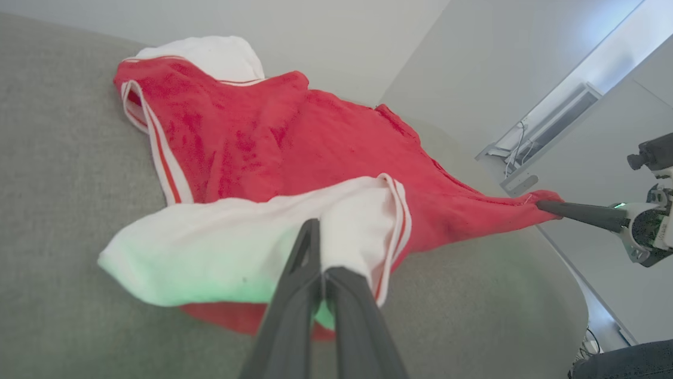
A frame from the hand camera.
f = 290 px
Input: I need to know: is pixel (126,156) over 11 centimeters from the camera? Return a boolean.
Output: true
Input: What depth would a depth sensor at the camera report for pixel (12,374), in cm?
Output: roughly 10.9 centimeters
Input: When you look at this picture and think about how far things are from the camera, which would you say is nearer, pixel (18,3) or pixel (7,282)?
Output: pixel (7,282)
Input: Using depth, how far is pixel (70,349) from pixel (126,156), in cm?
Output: roughly 12.4 centimeters
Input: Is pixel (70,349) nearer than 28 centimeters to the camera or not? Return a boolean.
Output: true
